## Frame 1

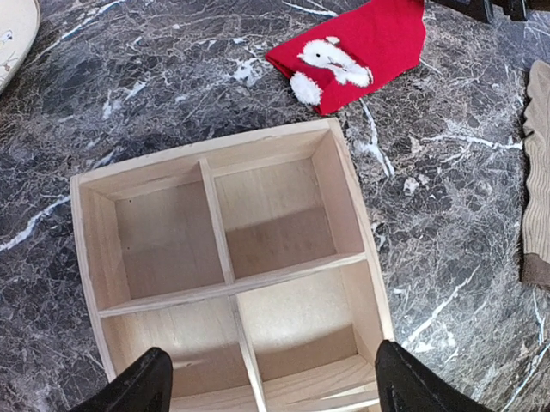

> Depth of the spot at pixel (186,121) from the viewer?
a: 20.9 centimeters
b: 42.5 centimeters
a
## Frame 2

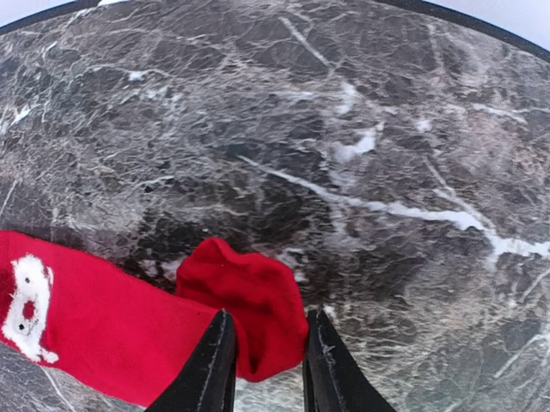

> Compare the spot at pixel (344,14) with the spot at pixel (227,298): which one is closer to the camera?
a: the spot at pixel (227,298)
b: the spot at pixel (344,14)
a
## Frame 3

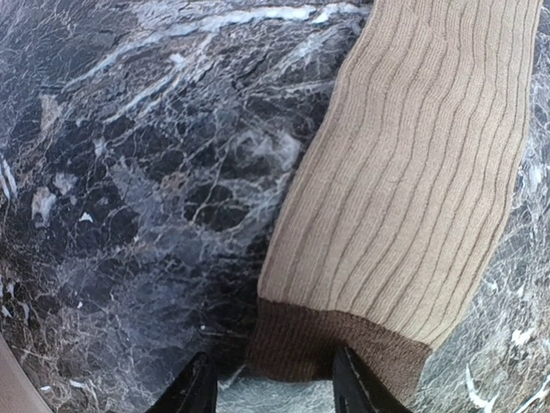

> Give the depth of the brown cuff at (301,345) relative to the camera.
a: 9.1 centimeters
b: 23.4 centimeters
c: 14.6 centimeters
a
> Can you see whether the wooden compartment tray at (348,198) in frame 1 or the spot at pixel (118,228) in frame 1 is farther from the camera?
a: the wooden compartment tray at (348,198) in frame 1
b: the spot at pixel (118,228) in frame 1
b
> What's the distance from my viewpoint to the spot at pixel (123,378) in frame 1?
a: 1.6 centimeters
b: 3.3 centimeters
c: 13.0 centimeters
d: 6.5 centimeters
d
